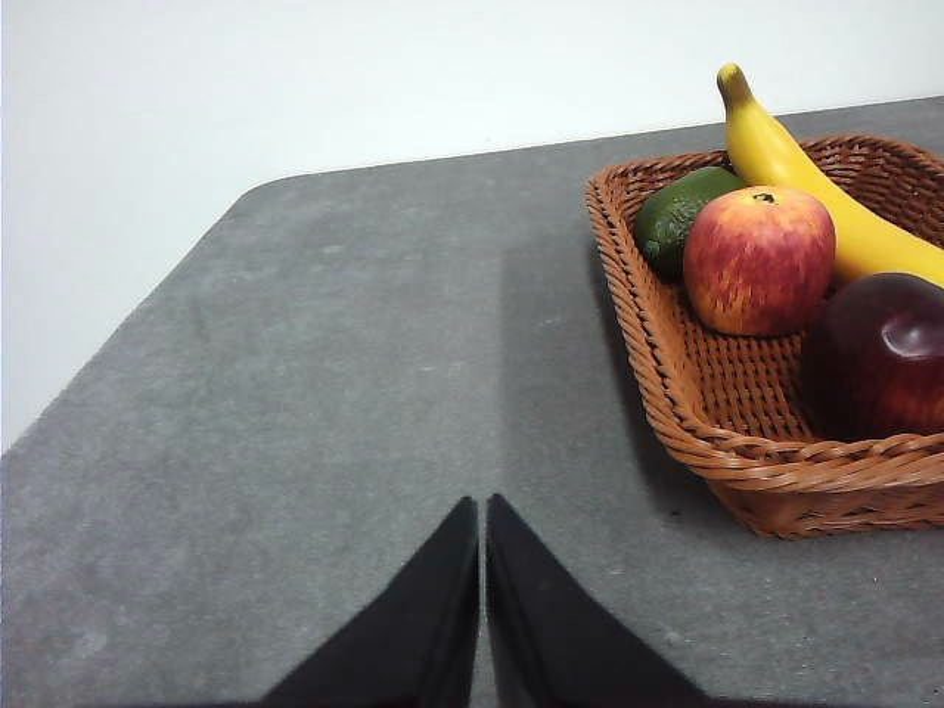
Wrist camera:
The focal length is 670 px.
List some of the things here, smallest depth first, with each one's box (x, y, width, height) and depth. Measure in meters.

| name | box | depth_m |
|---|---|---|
| dark red apple | [801, 273, 143, 168] | 0.231 |
| brown wicker basket | [586, 134, 358, 404] | 0.299 |
| dark red apple | [683, 186, 152, 149] | 0.308 |
| green avocado | [633, 167, 113, 113] | 0.376 |
| yellow banana | [717, 63, 227, 223] | 0.384 |

